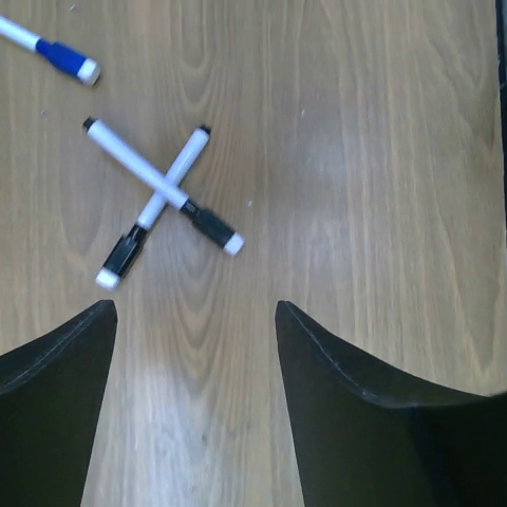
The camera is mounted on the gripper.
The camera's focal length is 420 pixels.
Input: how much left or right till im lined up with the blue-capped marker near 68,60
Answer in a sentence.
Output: The lateral offset of the blue-capped marker near 68,60 from the gripper fingertips is 3.2in left.
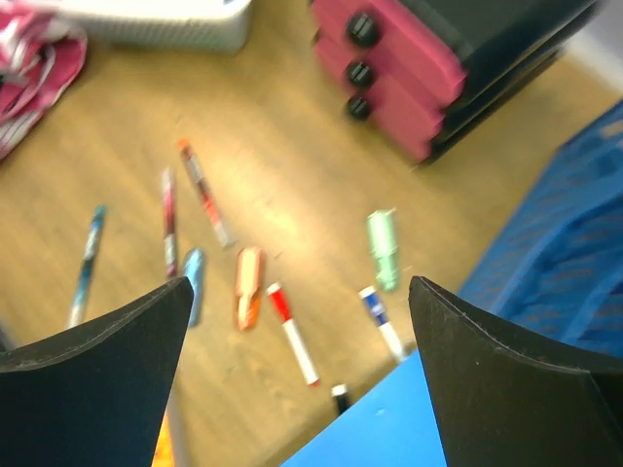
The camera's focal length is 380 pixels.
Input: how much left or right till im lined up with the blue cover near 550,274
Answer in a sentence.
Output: The lateral offset of the blue cover near 550,274 from the gripper fingertips is 8.5in right.
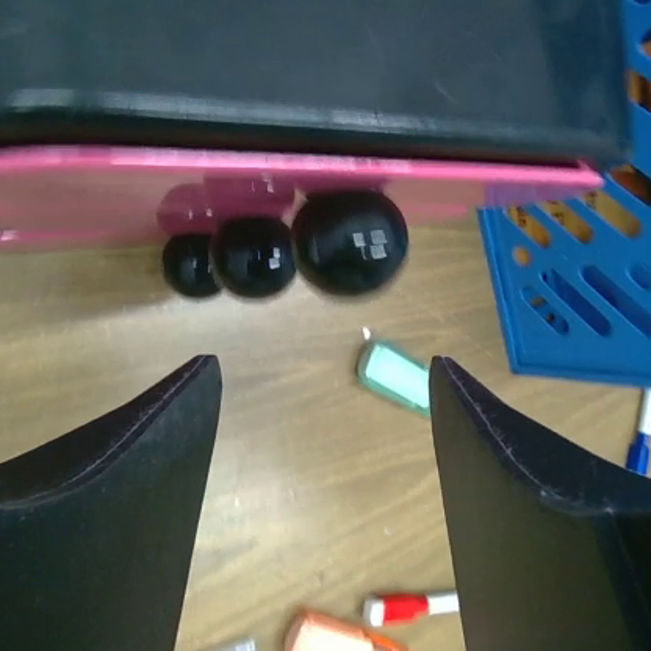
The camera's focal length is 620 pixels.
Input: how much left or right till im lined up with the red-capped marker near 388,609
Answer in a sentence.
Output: The lateral offset of the red-capped marker near 388,609 from the gripper fingertips is 1.1in right.
